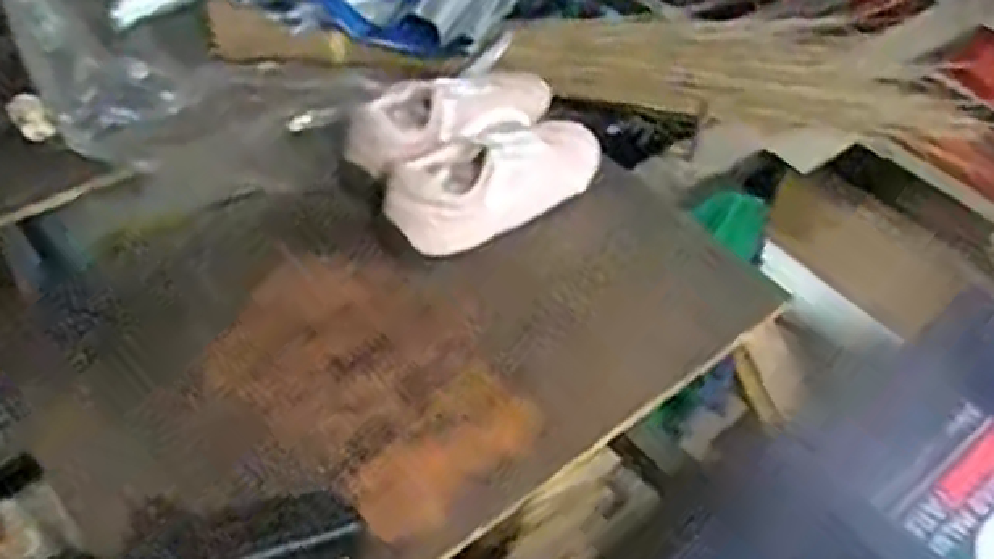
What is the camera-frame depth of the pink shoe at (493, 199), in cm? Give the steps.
Opposite edges: (386, 218), (600, 148)
Actual size across the line of sight ≈ 20.6 cm
Apparent size = √((600 − 386)² + (218 − 148)²) = 225 px
Focal length ≈ 950 px
Distance from the camera = focal length × actual size / apparent size = 950 × 20.6 / 225 = 87.0 cm
